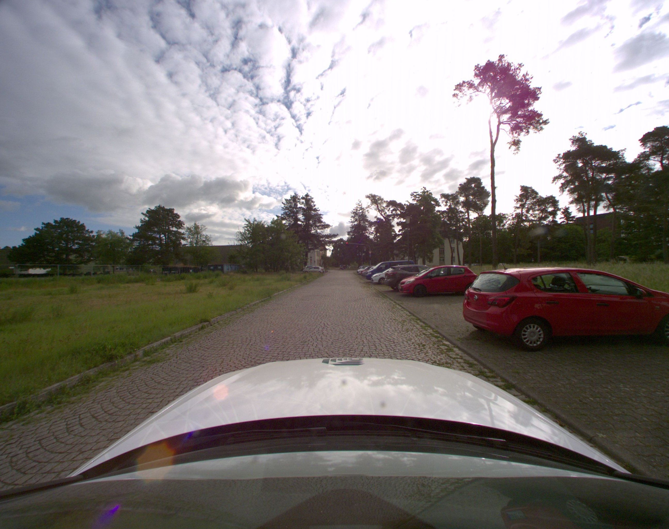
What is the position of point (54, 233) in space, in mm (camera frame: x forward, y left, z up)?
(69005, 78385, 8159)

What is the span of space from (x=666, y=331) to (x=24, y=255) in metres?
108

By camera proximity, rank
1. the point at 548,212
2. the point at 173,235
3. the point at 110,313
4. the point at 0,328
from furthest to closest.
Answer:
the point at 173,235, the point at 548,212, the point at 110,313, the point at 0,328

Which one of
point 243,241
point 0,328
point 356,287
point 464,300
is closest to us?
point 464,300

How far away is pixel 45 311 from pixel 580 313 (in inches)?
622

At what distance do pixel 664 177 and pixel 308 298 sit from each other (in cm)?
5244

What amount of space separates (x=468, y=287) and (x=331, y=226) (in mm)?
64273

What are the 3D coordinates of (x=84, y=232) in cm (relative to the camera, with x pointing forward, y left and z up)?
(7518, 7650, 897)

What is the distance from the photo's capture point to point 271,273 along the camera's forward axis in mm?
42986

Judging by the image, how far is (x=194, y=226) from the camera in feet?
233

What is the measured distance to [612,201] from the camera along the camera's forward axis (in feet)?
132

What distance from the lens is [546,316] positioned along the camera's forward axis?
4513mm

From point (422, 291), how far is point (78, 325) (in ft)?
40.1

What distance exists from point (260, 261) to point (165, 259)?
4338 centimetres

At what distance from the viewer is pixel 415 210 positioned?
47396 millimetres

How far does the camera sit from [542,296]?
459 cm

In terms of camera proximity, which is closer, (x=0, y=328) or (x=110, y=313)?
(x=0, y=328)

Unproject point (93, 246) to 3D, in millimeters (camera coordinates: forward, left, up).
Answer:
(69617, 68436, 4601)

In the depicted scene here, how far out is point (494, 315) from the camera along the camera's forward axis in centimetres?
473

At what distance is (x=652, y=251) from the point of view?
73.4m

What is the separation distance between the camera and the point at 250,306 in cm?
1024

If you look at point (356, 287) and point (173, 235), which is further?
point (173, 235)

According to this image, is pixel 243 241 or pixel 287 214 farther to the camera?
pixel 287 214
